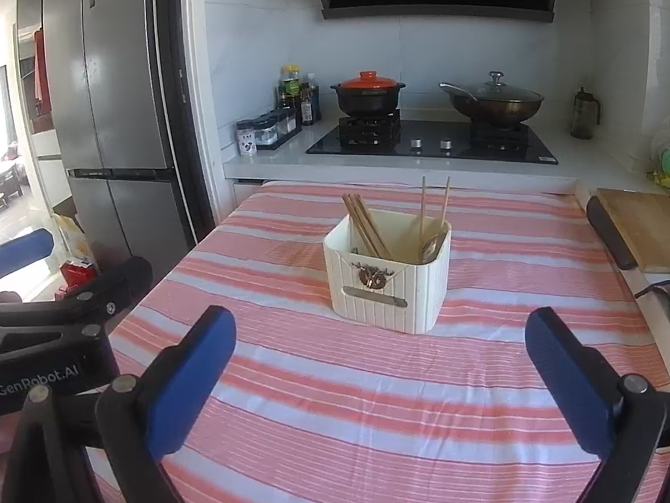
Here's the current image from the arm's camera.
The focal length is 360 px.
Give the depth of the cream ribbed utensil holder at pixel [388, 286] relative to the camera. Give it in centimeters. 45.5 centimeters
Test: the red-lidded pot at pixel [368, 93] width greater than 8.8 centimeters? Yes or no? yes
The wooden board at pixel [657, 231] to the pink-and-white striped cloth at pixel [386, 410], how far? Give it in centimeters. 59.0 centimeters
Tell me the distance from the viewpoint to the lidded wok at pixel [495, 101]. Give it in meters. 0.963 meters
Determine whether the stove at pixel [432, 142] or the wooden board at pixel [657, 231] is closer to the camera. the wooden board
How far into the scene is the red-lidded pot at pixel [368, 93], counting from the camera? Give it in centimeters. 108.9 centimeters
